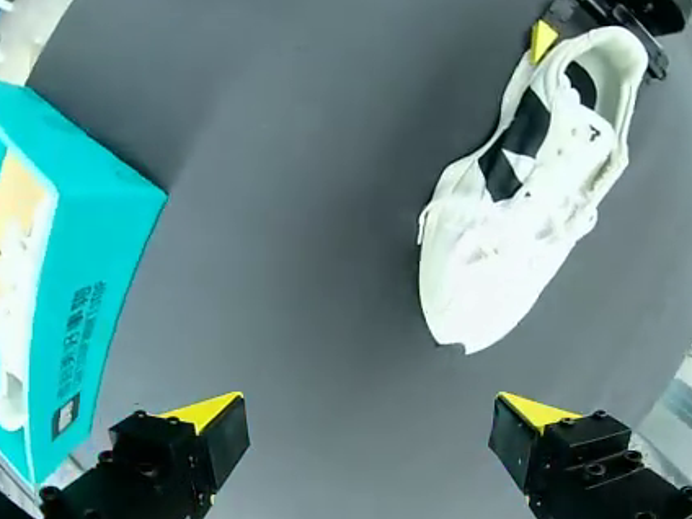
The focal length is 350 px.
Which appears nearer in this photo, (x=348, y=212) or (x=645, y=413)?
(x=348, y=212)

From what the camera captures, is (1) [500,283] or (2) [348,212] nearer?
(1) [500,283]

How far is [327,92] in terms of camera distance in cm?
26.4

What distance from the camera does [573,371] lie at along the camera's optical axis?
0.304m

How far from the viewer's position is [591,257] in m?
0.282

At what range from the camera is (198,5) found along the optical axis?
248 mm

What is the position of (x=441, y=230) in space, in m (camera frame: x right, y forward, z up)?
(0.069, 0.243, 0.021)

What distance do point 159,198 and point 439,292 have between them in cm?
24.8

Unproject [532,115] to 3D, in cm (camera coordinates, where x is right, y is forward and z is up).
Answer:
(12.7, 19.8, 10.1)

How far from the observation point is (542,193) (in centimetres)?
19.9

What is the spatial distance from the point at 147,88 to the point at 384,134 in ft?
0.763

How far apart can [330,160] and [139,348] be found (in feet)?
0.885

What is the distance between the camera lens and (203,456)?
0.074 m

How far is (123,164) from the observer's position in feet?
0.871

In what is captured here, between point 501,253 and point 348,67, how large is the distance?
19.5 cm

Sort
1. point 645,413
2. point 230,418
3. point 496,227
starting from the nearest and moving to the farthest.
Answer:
point 230,418, point 496,227, point 645,413

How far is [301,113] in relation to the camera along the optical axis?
0.268m

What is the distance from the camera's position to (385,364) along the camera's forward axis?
30.4cm

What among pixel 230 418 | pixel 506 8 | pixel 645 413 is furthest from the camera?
pixel 645 413

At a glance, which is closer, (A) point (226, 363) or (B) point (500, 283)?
(B) point (500, 283)

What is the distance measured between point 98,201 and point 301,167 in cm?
16.2

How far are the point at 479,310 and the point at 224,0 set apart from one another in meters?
0.357

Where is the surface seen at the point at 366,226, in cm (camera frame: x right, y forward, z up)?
(1.7, 28.3, 2.8)
